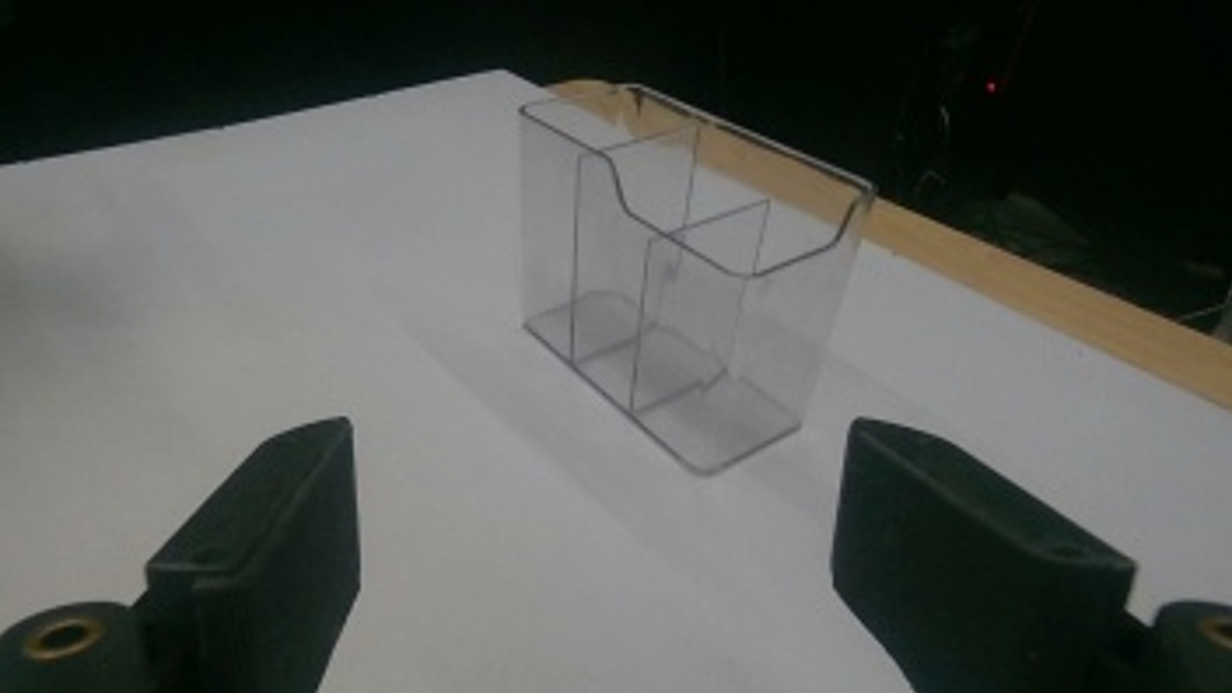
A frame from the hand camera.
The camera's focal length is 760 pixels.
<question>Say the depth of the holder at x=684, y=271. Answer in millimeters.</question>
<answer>~251 millimeters</answer>
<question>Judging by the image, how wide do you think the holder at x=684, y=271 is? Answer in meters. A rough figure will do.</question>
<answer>~0.13 meters</answer>
